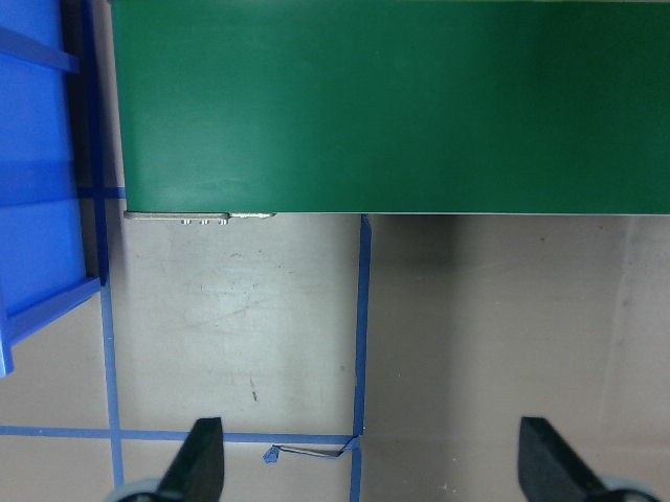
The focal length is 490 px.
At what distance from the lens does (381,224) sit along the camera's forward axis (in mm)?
448

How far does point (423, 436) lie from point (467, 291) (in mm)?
159

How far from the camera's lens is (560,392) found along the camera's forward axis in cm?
48.6

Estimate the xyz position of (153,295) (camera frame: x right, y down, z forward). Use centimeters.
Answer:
(-18.1, 4.2, 46.5)

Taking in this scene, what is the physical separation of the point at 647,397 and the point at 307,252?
0.370 metres

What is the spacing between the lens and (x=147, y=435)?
1.634 ft

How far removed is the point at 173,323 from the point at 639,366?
1.500ft

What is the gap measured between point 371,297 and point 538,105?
0.218 m

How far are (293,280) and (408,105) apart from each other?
19.3cm

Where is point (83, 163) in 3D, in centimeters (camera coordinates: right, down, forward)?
(-23.3, -7.9, 43.7)

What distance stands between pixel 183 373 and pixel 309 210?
228mm

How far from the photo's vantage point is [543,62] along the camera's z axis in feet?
1.164

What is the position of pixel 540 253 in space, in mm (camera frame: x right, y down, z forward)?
(183, 2, 453)

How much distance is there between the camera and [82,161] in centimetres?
43.6

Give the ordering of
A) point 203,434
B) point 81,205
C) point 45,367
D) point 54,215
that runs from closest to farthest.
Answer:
1. point 203,434
2. point 54,215
3. point 81,205
4. point 45,367

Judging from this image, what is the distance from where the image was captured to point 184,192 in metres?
0.375

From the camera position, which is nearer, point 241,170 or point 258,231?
point 241,170

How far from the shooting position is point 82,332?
18.65 inches

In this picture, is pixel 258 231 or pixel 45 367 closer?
pixel 258 231

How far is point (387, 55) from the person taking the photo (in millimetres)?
354

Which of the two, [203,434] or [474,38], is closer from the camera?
[203,434]

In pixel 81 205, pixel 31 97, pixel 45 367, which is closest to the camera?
pixel 31 97

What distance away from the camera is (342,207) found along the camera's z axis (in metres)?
0.376
